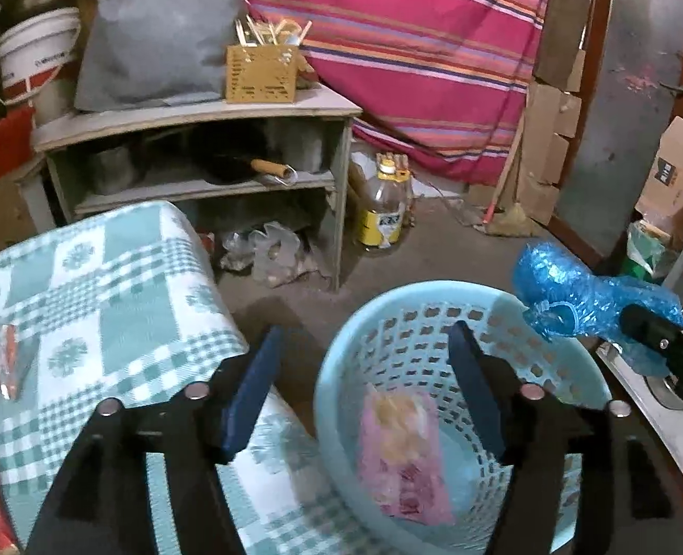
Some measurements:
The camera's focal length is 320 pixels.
Query: Camera-to-green-and-white checked cloth seen at (x=102, y=291) range?
Result: 26.6 cm
Query: which is nearer, point (x=421, y=31) or the round light-blue perforated plastic basket seen at (x=562, y=360)
Result: the round light-blue perforated plastic basket seen at (x=562, y=360)
Query: So how much further back is point (x=455, y=176) than point (x=206, y=49), then?
Result: 83.2 cm
Query: Please tell me the depth of point (x=222, y=326) as seen from the camera.
Result: 26.0 cm
Query: In the actual world, the round light-blue perforated plastic basket seen at (x=562, y=360) is how far from the green-and-white checked cloth seen at (x=102, y=291)?
Result: 46.3 cm
